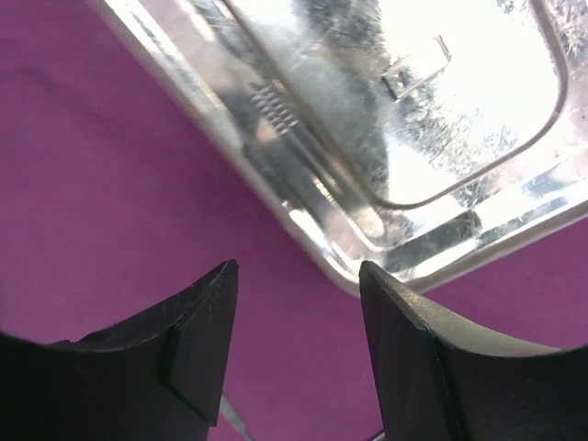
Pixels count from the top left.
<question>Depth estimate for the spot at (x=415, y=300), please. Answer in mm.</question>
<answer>99 millimetres.</answer>
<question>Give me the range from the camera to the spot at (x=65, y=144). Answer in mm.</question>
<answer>172 millimetres.</answer>
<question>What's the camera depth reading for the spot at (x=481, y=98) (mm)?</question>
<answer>145 millimetres.</answer>
